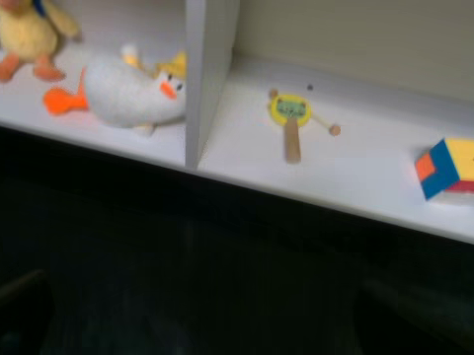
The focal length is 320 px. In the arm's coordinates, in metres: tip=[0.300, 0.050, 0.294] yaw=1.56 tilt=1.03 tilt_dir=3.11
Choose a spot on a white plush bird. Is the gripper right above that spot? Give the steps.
White plush bird: pixel (134, 98)
Where the gripper would land: (196, 344)
Offset right in the picture ≈ -0.072 m
Offset up in the picture ≈ 0.210 m
Picture right, in the arm's axes = (cos(yaw), sin(yaw)) = (cos(1.56), sin(1.56)) = (0.011, 1.000)
Picture up, in the arm's axes = (-sin(yaw), cos(yaw)) = (-1.000, 0.011)
Move = offset right * picture right + offset up * picture up = -0.072 * (0.011, 1.000) + 0.210 * (-1.000, 0.011) = (-0.211, -0.070) m
Goal = tip + move = (0.300, 0.050) + (-0.211, -0.070) = (0.089, -0.020) m
Distance to move = sqrt((-0.211)^2 + (-0.070)^2) = 0.222 m
Lined up (within 0.02 m)? 0.222 >= 0.02, so no
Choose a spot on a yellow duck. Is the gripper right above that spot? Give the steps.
Yellow duck: pixel (25, 19)
Where the gripper would land: (196, 344)
Offset right in the picture ≈ -0.212 m
Offset up in the picture ≈ 0.321 m
Picture right, in the arm's axes = (cos(yaw), sin(yaw)) = (cos(1.56), sin(1.56)) = (0.011, 1.000)
Picture up, in the arm's axes = (-sin(yaw), cos(yaw)) = (-1.000, 0.011)
Move = offset right * picture right + offset up * picture up = -0.212 * (0.011, 1.000) + 0.321 * (-1.000, 0.011) = (-0.323, -0.208) m
Goal = tip + move = (0.300, 0.050) + (-0.323, -0.208) = (-0.023, -0.158) m
Distance to move = sqrt((-0.323)^2 + (-0.208)^2) = 0.384 m
Lined up (within 0.02 m)? 0.384 >= 0.02, so no
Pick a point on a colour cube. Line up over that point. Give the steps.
Colour cube: pixel (459, 168)
Where the gripper would land: (196, 344)
Offset right in the picture ≈ 0.249 m
Offset up in the picture ≈ 0.151 m
Picture right, in the arm's axes = (cos(yaw), sin(yaw)) = (cos(1.56), sin(1.56)) = (0.011, 1.000)
Picture up, in the arm's axes = (-sin(yaw), cos(yaw)) = (-1.000, 0.011)
Move = offset right * picture right + offset up * picture up = 0.249 * (0.011, 1.000) + 0.151 * (-1.000, 0.011) = (-0.148, 0.251) m
Goal = tip + move = (0.300, 0.050) + (-0.148, 0.251) = (0.152, 0.301) m
Distance to move = sqrt((-0.148)^2 + 0.251^2) = 0.291 m
Lined up before moving (within 0.02 m)? 0.291 >= 0.02, so no
